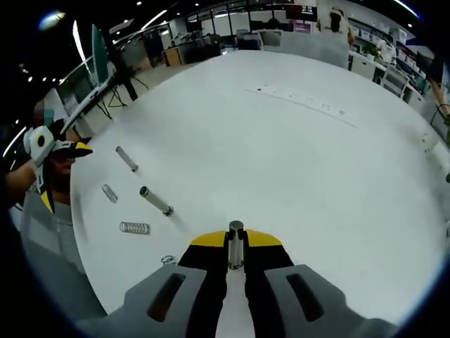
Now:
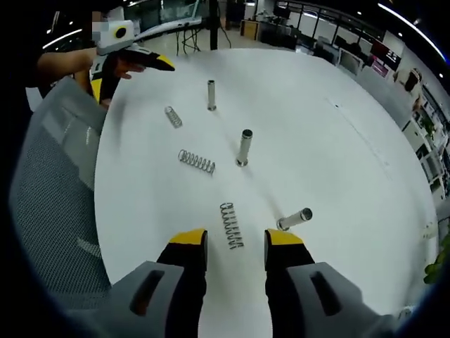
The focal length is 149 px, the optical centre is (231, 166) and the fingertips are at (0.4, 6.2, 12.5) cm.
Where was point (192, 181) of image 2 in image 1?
[138, 244]
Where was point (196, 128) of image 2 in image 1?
[128, 196]
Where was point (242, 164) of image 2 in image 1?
[169, 213]
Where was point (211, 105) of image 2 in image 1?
[134, 166]
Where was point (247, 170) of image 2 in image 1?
[176, 216]
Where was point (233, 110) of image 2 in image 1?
[152, 161]
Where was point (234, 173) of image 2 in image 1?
[166, 224]
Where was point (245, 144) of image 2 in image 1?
[151, 200]
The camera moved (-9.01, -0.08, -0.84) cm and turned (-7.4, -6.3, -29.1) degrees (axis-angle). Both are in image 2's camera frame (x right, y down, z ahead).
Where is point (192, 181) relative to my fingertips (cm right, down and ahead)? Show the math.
Match in image 1: (138, 244)
Lens distortion: too large to triangulate
Depth by eye ≈ 18.1 cm
Right of the camera = (x − centre x) × depth / focal length = (192 − 231) × 18.1 / 149 = -4.7 cm
Down from the camera = (y − centre y) × depth / focal length = (181 − 166) × 18.1 / 149 = 1.8 cm
Offset = (right, down, depth) − fingertips = (-4.7, 1.8, 18.1) − (0.4, 6.2, 12.5) = (-5.1, -4.4, 5.6) cm
Would closing now pinch that exact spot? no
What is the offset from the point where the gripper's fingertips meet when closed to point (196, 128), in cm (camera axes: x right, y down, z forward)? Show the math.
Match in image 1: (128, 196)
Lens distortion: too large to triangulate
Depth by eye ≈ 23.0 cm
Right of the camera ≈ -5.6 cm
Down from the camera ≈ -6.1 cm
Offset = (right, down, depth) − fingertips = (-5.6, -6.1, 23.0) − (0.4, 6.2, 12.5) = (-6.0, -12.3, 10.5) cm
Would closing now pinch that exact spot? no
